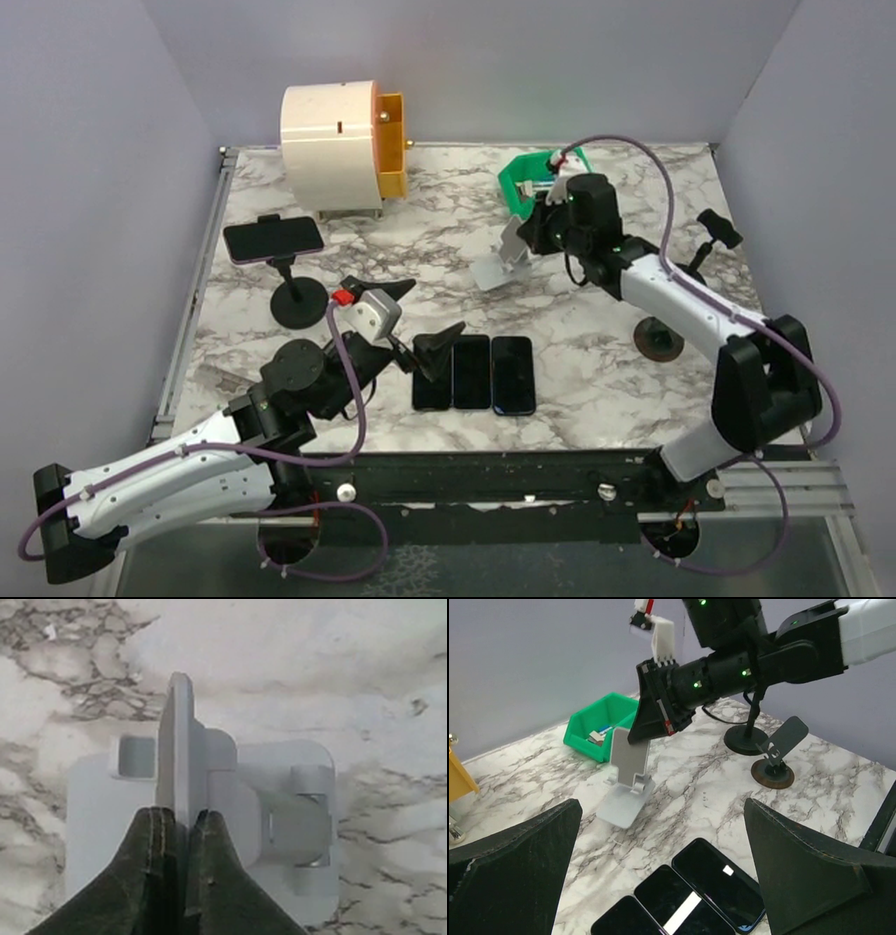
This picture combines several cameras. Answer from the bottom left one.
- Say the depth of the pale grey plastic stand seen at (263, 813).
A. 42.8cm B. 20.8cm
- B. 20.8cm
- Please give distance of pixel (146, 742) from the pale grey plastic stand seen at (263, 813).
A. 8.3cm B. 5.0cm
- B. 5.0cm
- Let me know the depth of pixel (146, 742).
A. 23.0cm B. 12.8cm
- A. 23.0cm
- How far does the camera sit from pixel (57, 796)?
A. 33.0cm B. 16.4cm C. 66.1cm
- A. 33.0cm
- From where this photo was taken, how far away is pixel (270, 773)?
A. 38.4cm B. 26.4cm C. 18.1cm D. 55.8cm
- B. 26.4cm
- Estimate depth: pixel (363, 818).
A. 16.6cm B. 29.3cm C. 9.4cm D. 5.3cm
- B. 29.3cm
- Is pixel (413, 684) less than 71cm from the camera?
A. No B. Yes
- B. Yes
- From the camera, how far is pixel (358, 653)?
A. 157.1cm B. 30.3cm C. 52.4cm D. 90.8cm
- B. 30.3cm
